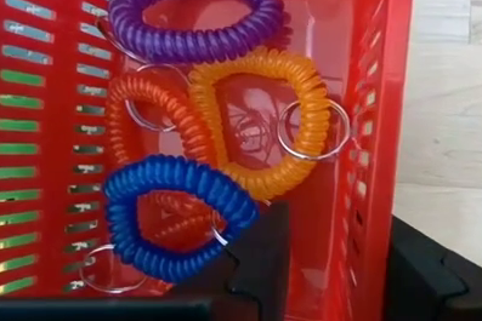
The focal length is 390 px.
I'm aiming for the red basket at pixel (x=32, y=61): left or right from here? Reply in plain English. To bring the tool in line with the red basket at pixel (x=32, y=61), nudge it left.
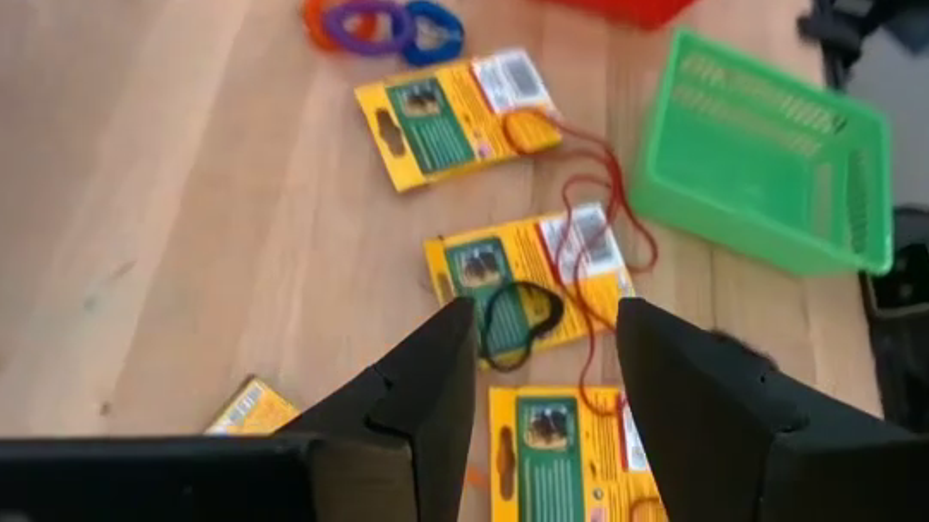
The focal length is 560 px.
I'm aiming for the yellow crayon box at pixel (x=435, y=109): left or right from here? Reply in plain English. To bring the tool in line with the yellow crayon box at pixel (x=435, y=109), nudge it left.
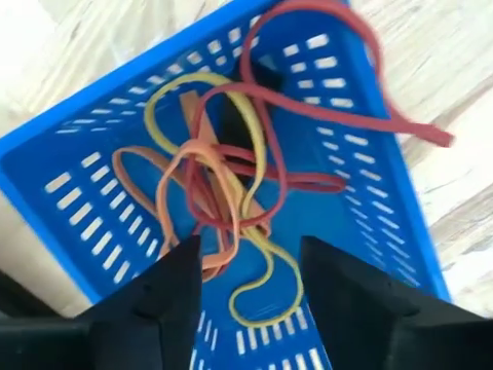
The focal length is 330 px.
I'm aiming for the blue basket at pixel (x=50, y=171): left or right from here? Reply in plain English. To bring the tool in line with the blue basket at pixel (x=50, y=171), nudge it left.
